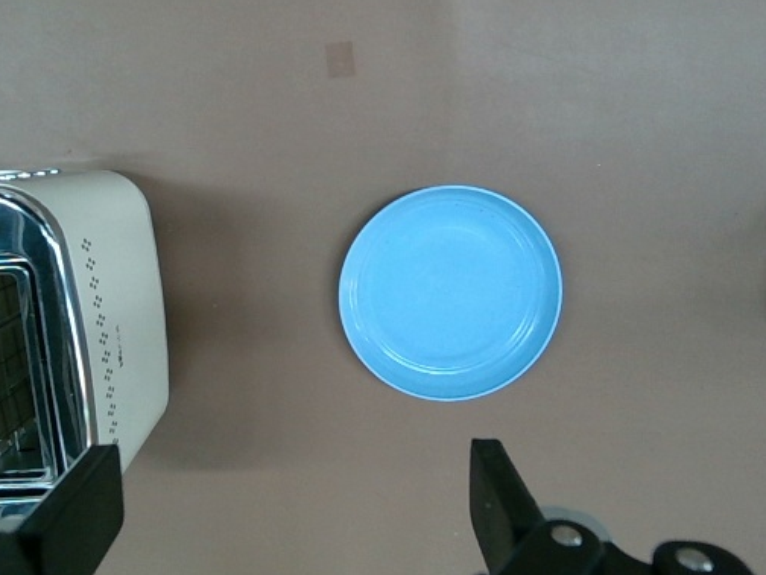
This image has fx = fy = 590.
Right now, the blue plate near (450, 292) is thirty-nine centimetres from the gripper tips.
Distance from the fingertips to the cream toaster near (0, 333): thirty centimetres.
